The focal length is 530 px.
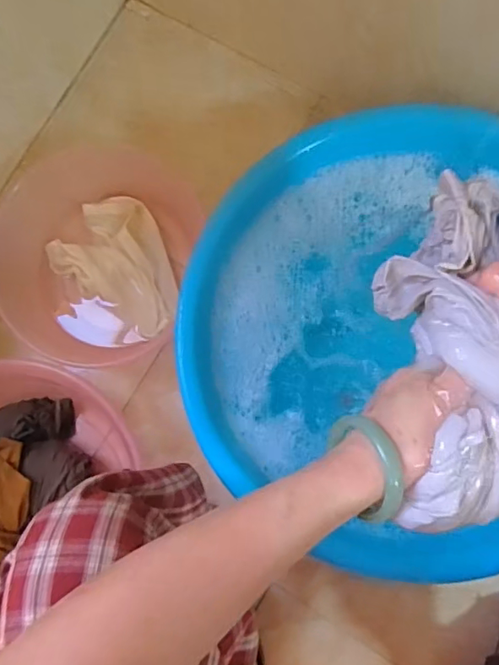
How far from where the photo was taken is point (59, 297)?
775mm

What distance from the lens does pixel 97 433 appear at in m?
0.736

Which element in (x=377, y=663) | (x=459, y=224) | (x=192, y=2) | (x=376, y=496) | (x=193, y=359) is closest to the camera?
(x=376, y=496)

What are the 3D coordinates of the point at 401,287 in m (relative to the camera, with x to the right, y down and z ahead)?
(0.108, -0.032, 0.385)

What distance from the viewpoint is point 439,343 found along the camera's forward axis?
33.5 cm

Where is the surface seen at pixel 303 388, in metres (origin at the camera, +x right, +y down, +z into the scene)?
(0.061, 0.065, 0.605)

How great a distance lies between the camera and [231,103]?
80.3cm

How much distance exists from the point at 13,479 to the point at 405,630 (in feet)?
1.746

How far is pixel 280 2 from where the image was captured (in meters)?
0.675

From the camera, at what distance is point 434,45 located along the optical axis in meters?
0.580

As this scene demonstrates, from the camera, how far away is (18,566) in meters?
0.298

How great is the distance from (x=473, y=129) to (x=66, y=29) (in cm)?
55.9

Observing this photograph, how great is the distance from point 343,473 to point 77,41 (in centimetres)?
76.3

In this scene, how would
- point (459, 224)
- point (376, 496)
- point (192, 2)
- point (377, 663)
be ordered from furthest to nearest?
point (192, 2) > point (377, 663) > point (459, 224) > point (376, 496)

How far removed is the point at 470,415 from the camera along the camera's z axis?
1.035 feet

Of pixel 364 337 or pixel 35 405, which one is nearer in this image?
pixel 364 337

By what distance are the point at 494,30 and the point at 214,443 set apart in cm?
49.2

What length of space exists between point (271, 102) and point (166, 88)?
155mm

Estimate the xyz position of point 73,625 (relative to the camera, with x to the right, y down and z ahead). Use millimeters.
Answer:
(-79, 132, 229)

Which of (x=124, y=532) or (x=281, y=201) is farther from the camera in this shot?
(x=281, y=201)

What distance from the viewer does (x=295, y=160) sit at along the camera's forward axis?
634 millimetres

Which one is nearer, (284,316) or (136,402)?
(284,316)
